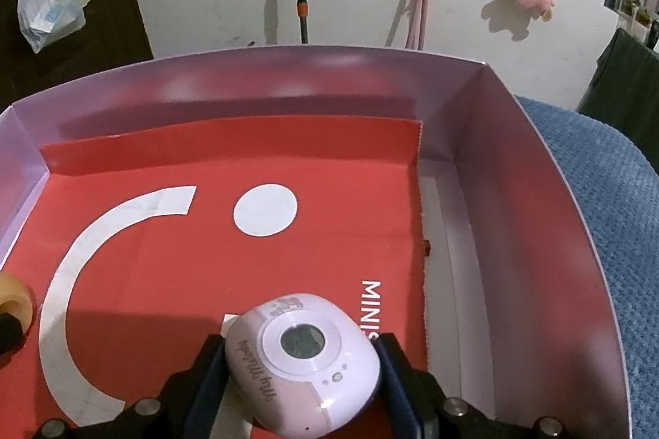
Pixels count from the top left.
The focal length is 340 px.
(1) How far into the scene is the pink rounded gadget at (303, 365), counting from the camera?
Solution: approx. 97 millimeters
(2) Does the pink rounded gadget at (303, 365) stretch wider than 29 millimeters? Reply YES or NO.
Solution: YES
